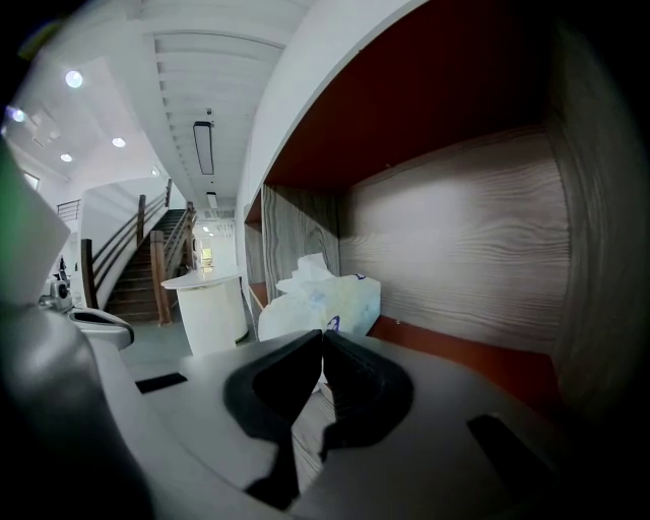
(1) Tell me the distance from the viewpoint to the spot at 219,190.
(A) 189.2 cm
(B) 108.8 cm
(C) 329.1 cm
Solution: C
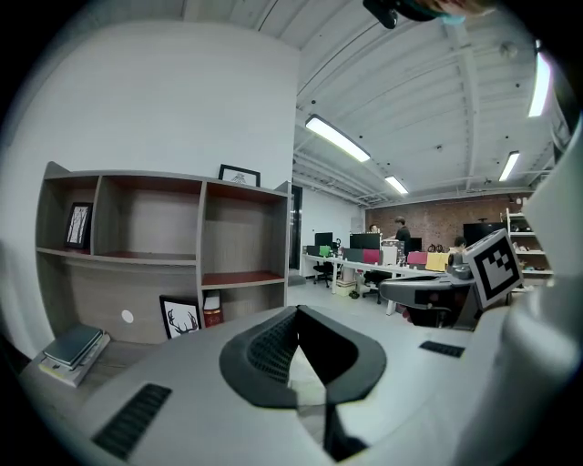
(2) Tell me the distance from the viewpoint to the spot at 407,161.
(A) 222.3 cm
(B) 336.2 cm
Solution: A
